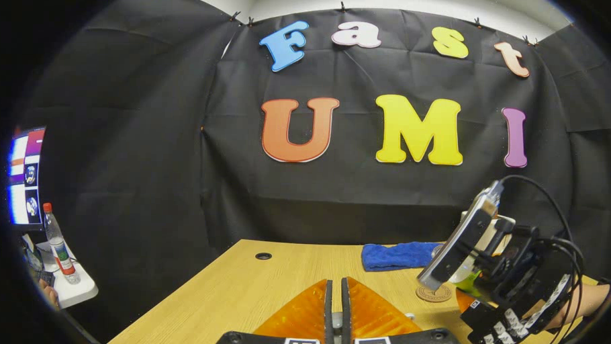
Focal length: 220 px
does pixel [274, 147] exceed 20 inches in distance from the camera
yes
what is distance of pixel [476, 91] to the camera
62.0 centimetres from the camera.
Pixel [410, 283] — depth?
39.7 centimetres from the camera.
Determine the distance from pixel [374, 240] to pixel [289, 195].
Looks like 35.2 centimetres.
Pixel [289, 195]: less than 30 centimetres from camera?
no
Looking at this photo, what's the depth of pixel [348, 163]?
72.7 centimetres from the camera.
